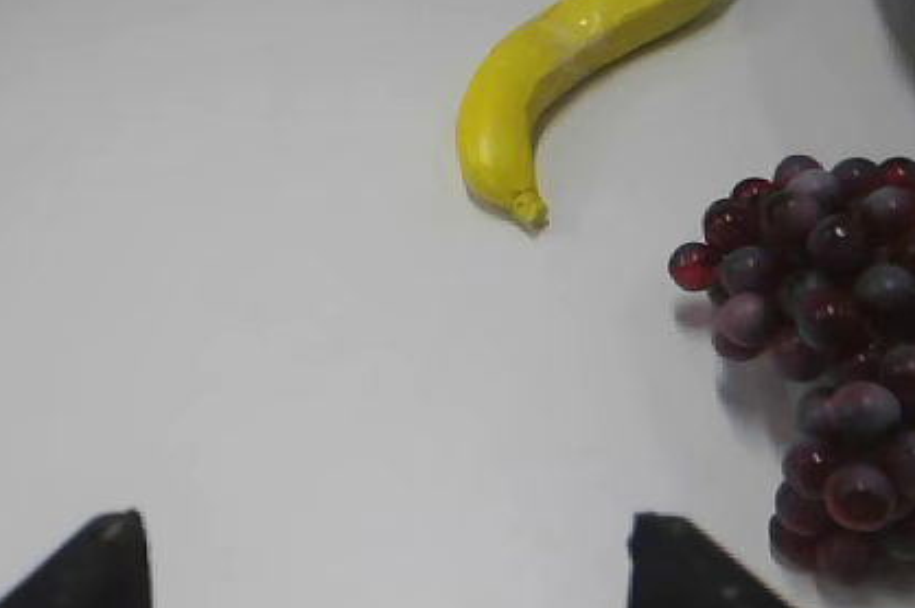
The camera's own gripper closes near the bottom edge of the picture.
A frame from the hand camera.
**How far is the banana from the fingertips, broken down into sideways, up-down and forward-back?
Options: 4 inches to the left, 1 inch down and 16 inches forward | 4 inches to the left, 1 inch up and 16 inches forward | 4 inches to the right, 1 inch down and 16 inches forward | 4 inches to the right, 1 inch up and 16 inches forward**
4 inches to the right, 1 inch up and 16 inches forward

